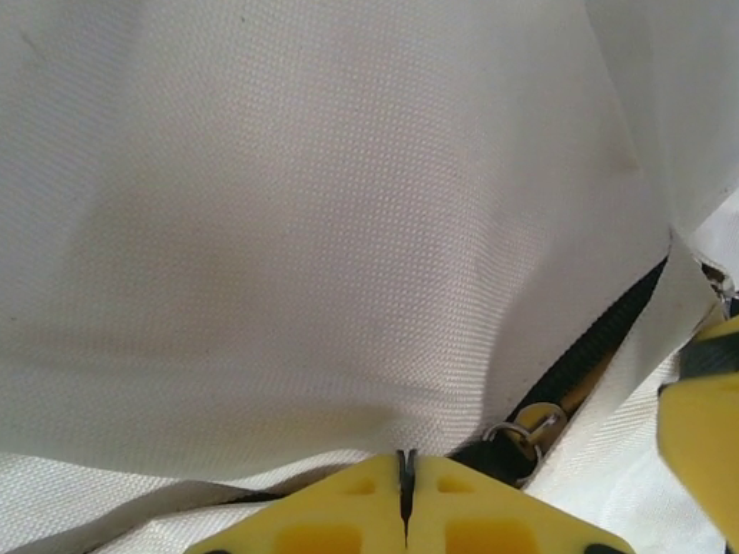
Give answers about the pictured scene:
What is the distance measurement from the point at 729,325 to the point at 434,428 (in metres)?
0.07

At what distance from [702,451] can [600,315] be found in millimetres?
34

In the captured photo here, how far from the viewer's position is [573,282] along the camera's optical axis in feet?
0.39

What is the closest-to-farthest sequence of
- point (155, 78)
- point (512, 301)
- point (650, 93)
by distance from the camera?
1. point (155, 78)
2. point (512, 301)
3. point (650, 93)

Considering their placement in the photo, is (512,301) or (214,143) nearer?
(214,143)

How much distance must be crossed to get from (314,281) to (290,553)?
4.5 cm

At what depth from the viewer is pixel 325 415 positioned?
0.333ft

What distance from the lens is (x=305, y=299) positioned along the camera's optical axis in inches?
3.96

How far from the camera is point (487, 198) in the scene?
109 mm

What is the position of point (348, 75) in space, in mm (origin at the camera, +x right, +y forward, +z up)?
(-3, 95, 34)

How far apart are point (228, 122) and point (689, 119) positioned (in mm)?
196

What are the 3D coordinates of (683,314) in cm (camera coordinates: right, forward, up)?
(6.8, 11.7, -0.8)

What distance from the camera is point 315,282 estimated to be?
0.10 metres

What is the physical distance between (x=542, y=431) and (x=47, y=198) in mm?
97

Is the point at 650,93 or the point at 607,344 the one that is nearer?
the point at 607,344

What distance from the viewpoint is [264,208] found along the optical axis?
0.314ft

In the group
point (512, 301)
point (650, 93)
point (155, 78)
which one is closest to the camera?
point (155, 78)

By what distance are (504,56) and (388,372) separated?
0.215 feet

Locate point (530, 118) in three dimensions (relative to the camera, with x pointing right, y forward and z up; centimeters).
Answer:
(3.3, 11.4, 3.3)

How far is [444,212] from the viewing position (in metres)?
0.10

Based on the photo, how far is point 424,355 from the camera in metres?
0.10

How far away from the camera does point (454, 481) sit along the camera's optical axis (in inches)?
3.18

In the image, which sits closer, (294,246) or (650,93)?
(294,246)
